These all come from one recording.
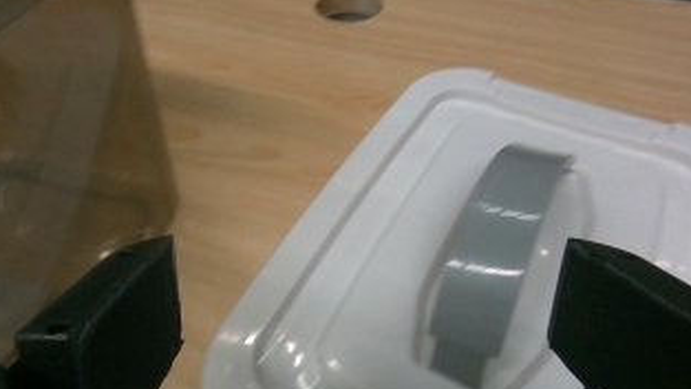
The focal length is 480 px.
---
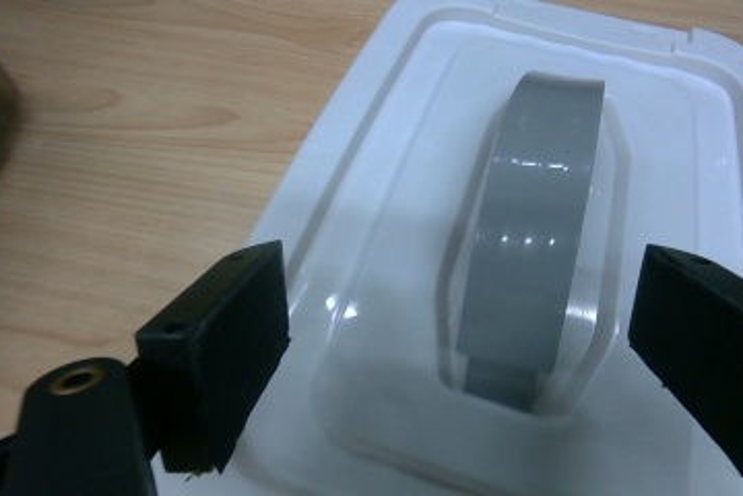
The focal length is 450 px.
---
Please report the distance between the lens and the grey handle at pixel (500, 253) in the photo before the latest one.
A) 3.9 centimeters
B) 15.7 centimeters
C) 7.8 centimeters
B)
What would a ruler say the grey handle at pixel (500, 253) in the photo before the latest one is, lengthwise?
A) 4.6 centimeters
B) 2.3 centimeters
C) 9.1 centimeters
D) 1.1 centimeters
C)
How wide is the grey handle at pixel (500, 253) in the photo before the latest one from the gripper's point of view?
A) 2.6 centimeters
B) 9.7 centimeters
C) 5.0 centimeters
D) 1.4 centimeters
A)
